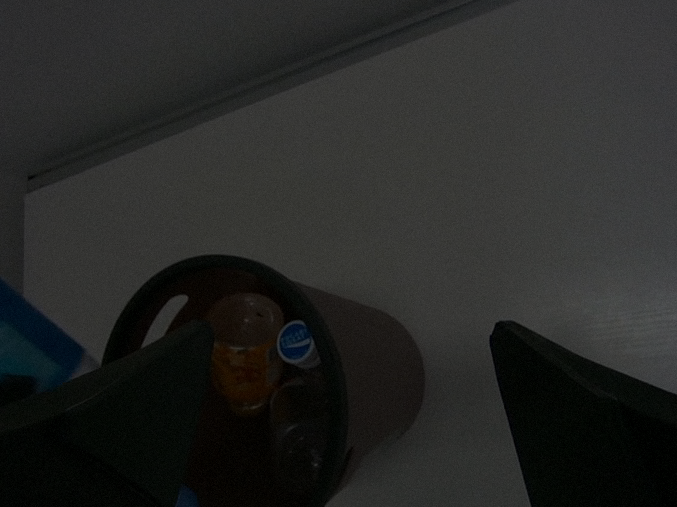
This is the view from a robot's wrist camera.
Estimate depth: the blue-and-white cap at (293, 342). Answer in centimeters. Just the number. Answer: 31.7
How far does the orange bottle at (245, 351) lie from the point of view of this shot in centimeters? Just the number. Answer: 35.9
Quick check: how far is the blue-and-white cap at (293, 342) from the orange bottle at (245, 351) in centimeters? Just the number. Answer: 6.0
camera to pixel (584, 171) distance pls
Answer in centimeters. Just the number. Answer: 45.2
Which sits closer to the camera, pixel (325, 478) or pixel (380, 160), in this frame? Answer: pixel (325, 478)
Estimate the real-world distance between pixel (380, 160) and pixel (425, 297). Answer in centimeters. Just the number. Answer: 16.9
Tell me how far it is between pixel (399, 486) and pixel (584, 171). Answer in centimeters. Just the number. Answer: 36.9
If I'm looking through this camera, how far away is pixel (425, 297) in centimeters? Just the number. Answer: 49.9
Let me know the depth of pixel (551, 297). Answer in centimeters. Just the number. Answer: 44.5
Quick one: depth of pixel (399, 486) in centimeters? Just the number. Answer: 47.9
